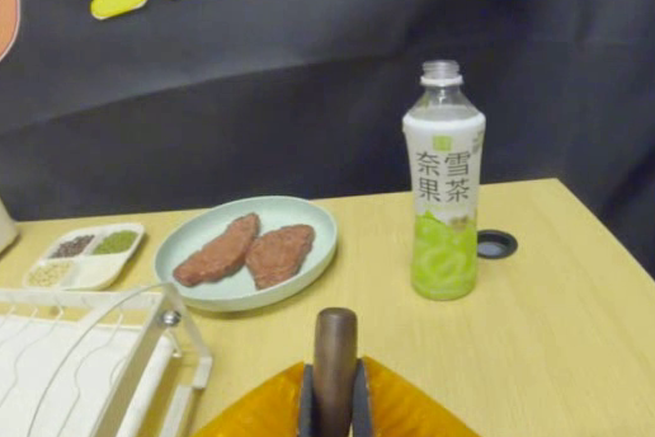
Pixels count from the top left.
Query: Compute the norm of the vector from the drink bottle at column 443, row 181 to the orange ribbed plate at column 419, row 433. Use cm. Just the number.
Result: 20.3
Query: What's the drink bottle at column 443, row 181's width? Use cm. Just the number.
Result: 4.8
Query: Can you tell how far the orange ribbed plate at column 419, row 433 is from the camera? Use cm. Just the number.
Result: 9.3
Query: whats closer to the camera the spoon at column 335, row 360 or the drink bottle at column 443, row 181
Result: spoon
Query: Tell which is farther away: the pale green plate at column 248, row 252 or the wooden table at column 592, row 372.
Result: pale green plate
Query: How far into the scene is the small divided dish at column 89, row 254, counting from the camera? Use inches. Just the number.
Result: 18.0
